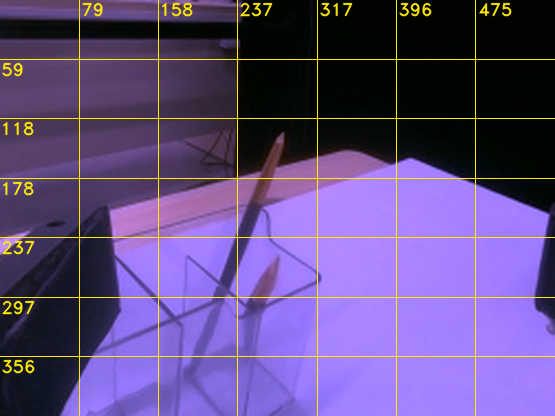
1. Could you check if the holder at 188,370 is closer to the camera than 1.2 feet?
yep
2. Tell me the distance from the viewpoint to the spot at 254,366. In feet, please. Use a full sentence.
The photo places the spot at 254,366 at a depth of 0.8 feet.
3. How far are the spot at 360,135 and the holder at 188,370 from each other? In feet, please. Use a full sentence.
The real-world distance between the spot at 360,135 and the holder at 188,370 is approximately 4.7 feet.
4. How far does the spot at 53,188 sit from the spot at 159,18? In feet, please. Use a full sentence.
The distance from the spot at 159,18 to the spot at 53,188 is 2.4 feet.
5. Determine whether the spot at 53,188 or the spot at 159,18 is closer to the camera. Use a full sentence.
In this photo, of the spot at 53,188 and the spot at 159,18, the one closer to the camera is the spot at 159,18.
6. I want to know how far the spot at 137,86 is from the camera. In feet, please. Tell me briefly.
The depth of the spot at 137,86 is 5.3 feet.
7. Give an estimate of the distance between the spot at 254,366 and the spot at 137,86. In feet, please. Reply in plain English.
Straight-line distance, the spot at 254,366 to the spot at 137,86: 5.1 feet.
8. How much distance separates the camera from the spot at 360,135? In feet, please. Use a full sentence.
Looking through the camera, the spot at 360,135 is about 5.1 feet away.
